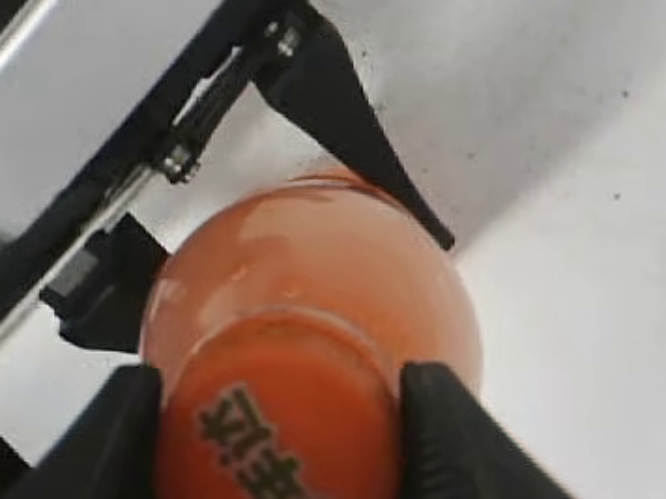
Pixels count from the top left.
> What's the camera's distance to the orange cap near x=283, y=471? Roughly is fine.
Roughly 4 inches
